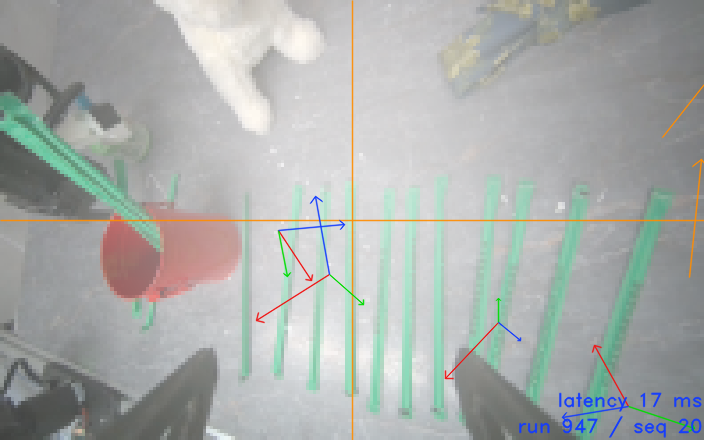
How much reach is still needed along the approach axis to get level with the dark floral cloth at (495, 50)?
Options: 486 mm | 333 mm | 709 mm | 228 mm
228 mm
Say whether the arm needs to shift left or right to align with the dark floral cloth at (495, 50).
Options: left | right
right
